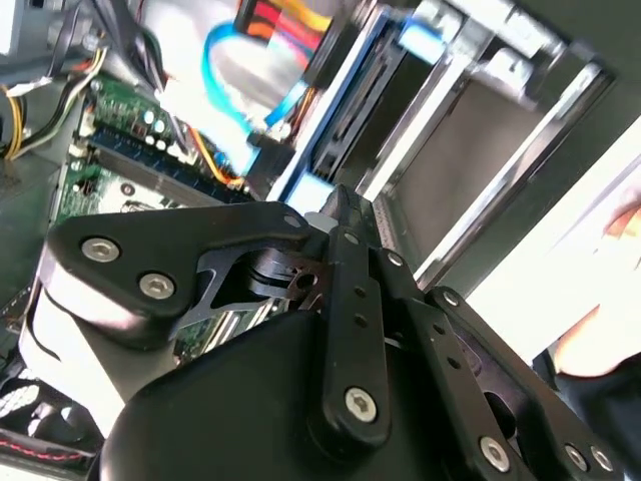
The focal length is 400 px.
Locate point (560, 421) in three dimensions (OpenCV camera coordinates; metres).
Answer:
(0.054, 0.041, 0.087)

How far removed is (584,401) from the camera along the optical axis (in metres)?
0.540

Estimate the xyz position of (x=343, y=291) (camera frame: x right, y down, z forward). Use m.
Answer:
(0.005, 0.012, 0.090)

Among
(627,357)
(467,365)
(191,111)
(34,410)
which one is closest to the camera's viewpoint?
(467,365)

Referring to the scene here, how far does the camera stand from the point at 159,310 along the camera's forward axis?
67mm

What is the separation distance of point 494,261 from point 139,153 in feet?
0.859

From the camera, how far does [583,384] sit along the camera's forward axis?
0.538 metres

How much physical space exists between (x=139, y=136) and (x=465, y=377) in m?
0.303

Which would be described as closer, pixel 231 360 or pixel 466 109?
pixel 231 360

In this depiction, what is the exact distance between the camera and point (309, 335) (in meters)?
0.083

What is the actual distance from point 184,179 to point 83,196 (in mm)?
106

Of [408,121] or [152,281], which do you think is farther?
[408,121]

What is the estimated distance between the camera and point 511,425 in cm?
9.5

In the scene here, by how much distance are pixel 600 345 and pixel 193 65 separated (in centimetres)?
53.1

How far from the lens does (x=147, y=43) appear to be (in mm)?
228

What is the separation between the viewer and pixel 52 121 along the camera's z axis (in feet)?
0.995

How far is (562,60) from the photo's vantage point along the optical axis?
0.143 meters

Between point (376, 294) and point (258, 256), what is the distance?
3.4 centimetres

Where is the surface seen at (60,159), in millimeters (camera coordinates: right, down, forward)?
(-222, -67, 337)

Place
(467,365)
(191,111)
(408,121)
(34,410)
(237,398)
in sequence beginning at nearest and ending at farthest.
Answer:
(237,398)
(467,365)
(191,111)
(408,121)
(34,410)

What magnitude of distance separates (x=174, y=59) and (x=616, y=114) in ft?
0.936

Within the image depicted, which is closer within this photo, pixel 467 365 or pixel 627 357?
pixel 467 365

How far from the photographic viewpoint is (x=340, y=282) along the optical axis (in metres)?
0.093
